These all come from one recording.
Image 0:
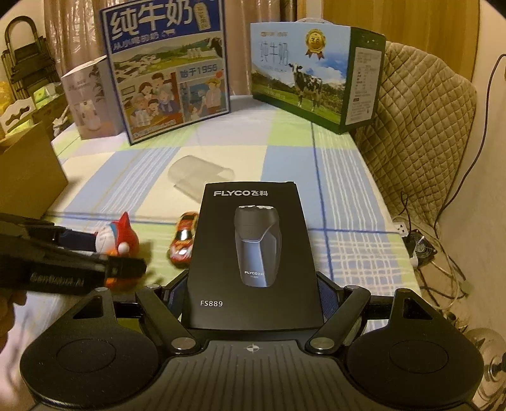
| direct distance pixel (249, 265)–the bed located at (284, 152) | 259 mm. |
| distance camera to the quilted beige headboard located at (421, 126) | 490 mm. |
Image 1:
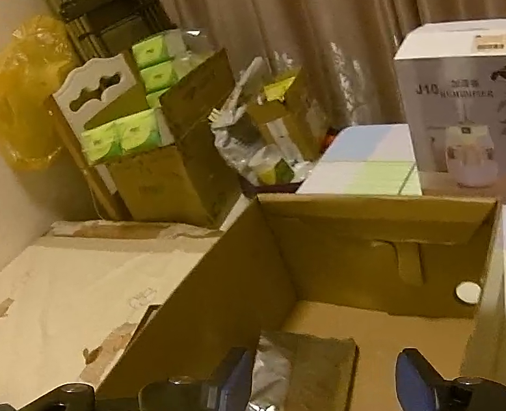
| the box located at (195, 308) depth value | 367 mm. |
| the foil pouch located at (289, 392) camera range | 333 mm. |
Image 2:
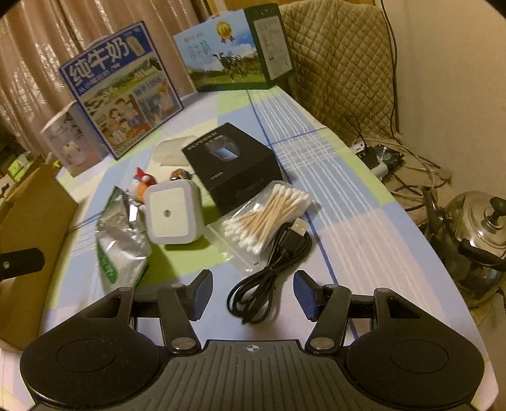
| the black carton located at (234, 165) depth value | 243 mm. |
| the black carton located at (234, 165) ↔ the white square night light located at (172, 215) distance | 82 mm. |
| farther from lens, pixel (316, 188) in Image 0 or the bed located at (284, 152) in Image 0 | The bed located at (284, 152) in Image 0. |
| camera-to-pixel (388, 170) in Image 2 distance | 621 mm. |
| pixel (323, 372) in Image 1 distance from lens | 368 mm. |
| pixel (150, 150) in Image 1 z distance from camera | 1206 mm. |
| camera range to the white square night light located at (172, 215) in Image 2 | 228 mm. |
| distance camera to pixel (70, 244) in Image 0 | 181 mm. |
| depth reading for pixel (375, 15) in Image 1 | 1508 mm. |
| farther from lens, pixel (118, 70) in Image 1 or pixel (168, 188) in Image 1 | Pixel (118, 70) in Image 1. |
